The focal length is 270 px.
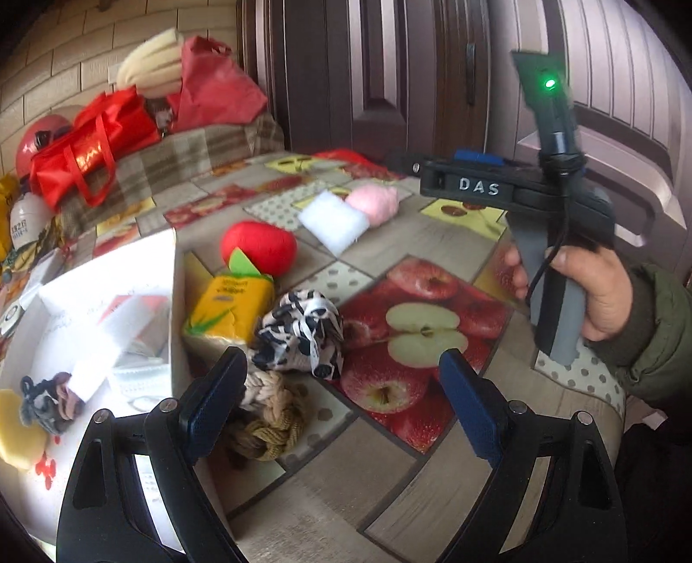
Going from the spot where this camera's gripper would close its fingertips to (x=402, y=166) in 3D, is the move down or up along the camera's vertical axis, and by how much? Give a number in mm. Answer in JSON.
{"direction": "up", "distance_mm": 114}

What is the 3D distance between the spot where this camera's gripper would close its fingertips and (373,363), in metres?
0.05

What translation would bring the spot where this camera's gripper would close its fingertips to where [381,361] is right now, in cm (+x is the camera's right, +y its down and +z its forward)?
(2.7, 1.8, 4.2)

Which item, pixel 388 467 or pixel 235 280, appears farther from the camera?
pixel 235 280

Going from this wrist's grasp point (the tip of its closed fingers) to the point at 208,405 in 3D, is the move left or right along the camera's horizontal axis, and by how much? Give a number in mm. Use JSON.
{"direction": "left", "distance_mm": 43}

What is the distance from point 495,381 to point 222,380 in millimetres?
166

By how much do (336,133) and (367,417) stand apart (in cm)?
95.2

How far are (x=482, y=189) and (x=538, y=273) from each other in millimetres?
75

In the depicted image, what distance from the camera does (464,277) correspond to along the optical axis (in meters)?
0.24

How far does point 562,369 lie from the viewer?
14.8cm

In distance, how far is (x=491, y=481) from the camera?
1.64 inches

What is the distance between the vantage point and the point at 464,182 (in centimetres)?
12.0

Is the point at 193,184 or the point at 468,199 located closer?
the point at 468,199

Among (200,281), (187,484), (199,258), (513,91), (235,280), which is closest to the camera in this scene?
(187,484)

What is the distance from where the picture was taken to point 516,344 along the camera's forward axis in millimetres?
175

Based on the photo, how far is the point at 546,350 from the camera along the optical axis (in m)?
0.16

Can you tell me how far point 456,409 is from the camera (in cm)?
8.8

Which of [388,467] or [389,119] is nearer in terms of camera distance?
[388,467]

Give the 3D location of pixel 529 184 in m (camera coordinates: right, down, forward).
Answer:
(0.094, -0.050, 0.103)

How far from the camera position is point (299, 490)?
108mm

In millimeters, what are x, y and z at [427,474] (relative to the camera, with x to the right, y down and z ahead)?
(46, 103, 112)

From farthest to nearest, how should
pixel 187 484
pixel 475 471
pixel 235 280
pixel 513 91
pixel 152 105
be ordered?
pixel 152 105 > pixel 513 91 > pixel 235 280 > pixel 475 471 > pixel 187 484

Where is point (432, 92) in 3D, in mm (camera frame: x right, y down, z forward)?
(237, -499, 535)

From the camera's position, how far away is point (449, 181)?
123mm

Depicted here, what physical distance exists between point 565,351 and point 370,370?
0.15 m

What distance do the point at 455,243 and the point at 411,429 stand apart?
0.732 ft

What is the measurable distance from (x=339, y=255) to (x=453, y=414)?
188 mm
